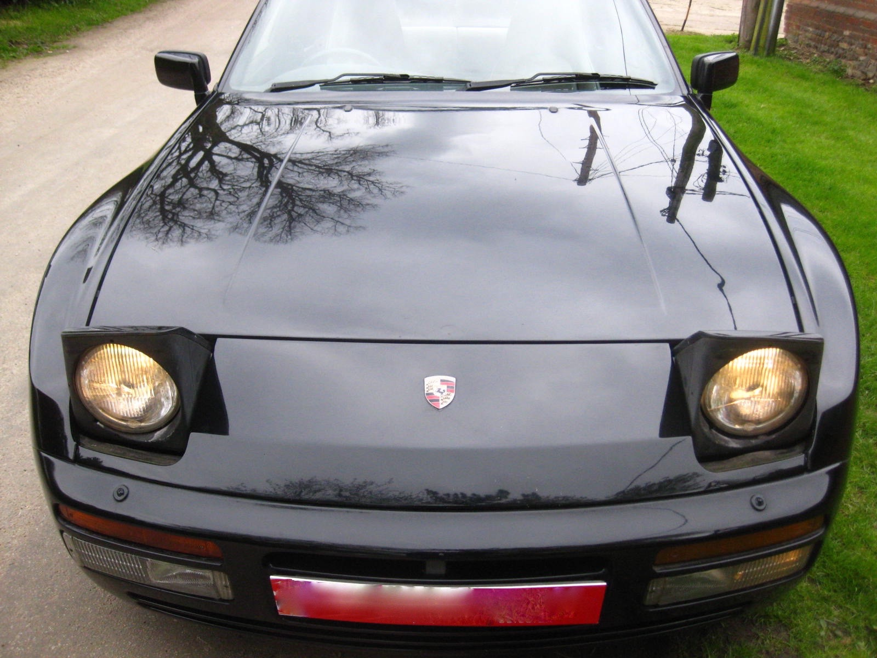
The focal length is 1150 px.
Q: Give the 3D distance separating the red license plate at pixel (439,602) and the round headlight lens at pixel (126,389).
A: About 0.64 m
Q: Can you measure the headlight housing at pixel (137,389) to the car hood at pixel (448,226)?
A: About 0.68 m
Q: Say the depth of the car hood at pixel (448,226).
A: About 2.24 m
Q: I need to know: is point (656,105) nearer the camera than the black front bumper at pixel (445,546) is? Yes or no?
A: No
Q: What's the distance to the clear indicator lens at pixel (149,569) from the camera position?
A: About 1.98 m
Q: Estimate the true distance between point (369,489) and the clear indicator lens at pixel (149,569).
A: About 0.43 m
